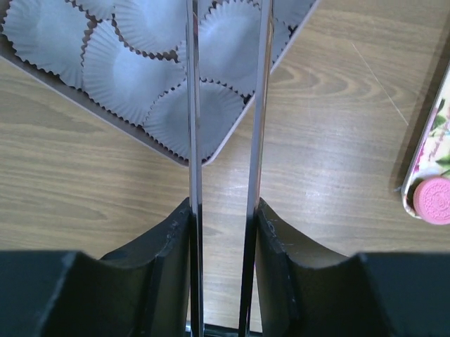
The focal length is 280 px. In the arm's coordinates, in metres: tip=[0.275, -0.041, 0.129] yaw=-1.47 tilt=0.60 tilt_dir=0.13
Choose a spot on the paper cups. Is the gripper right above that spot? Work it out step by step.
Paper cups: pixel (126, 70)
Where the gripper would land: (227, 153)
Gap right in the image ≈ -0.078 m
Gap up in the image ≈ 0.074 m
Image right, in the arm's axes = (cos(yaw), sin(yaw)) = (cos(-1.47), sin(-1.47)) = (0.101, -0.995)
Image up, in the arm's axes = (-sin(yaw), cos(yaw)) = (0.995, 0.101)
Move = gap right × image right + gap up × image up = -0.078 × (0.101, -0.995) + 0.074 × (0.995, 0.101) = (0.066, 0.085) m
Target = tip + move = (0.275, -0.041) + (0.066, 0.085) = (0.341, 0.044) m
Distance to move = √(0.066² + 0.085²) = 0.108 m
Lined up (within 0.02 m)? 0.108 ≥ 0.02, so no
